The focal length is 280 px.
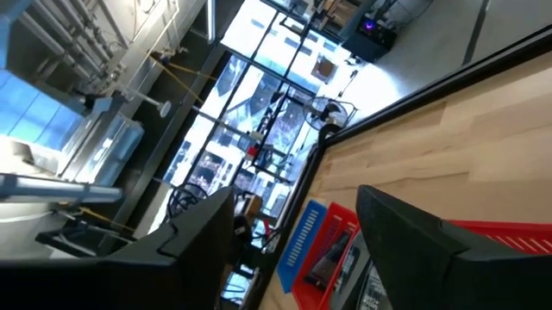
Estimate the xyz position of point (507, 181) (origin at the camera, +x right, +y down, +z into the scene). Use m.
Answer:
(0.213, 0.024, 0.255)

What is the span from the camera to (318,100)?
367.5 cm

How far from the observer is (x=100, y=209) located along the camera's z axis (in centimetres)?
348.5

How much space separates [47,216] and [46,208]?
0.321 ft

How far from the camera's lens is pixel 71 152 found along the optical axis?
2898 millimetres

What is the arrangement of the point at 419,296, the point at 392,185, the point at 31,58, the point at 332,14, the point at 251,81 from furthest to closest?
1. the point at 251,81
2. the point at 332,14
3. the point at 31,58
4. the point at 392,185
5. the point at 419,296

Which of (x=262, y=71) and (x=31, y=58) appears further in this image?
(x=262, y=71)

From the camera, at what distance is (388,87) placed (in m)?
2.735

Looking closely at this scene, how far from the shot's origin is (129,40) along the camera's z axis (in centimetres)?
308.3

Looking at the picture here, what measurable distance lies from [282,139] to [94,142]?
2.249 m

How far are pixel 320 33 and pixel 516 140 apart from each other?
161.06 inches

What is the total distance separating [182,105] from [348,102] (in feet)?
7.203

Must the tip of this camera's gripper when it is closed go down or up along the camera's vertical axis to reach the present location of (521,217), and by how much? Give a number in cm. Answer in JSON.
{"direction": "down", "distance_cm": 3.3}

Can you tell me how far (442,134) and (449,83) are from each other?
0.075 meters

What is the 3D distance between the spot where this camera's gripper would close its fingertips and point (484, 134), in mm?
293

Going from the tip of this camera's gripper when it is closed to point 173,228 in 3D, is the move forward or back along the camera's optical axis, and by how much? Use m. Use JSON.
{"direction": "back", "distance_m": 0.038}

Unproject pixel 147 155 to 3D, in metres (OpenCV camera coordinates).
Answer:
(-1.671, 0.009, 3.678)

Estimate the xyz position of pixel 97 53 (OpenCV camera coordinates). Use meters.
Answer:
(-1.790, -1.018, 2.812)

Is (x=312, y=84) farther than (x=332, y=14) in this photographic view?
Yes

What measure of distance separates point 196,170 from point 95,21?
6.603ft

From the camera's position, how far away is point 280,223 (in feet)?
2.667

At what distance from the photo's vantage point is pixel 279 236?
76.5 cm

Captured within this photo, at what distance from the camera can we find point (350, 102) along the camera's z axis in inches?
136.61

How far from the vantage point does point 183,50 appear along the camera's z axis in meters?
3.904

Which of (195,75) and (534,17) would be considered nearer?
(534,17)

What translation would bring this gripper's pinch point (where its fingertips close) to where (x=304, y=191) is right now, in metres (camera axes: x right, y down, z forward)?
(0.072, 0.086, 0.692)

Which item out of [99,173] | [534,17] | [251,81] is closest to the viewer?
[534,17]
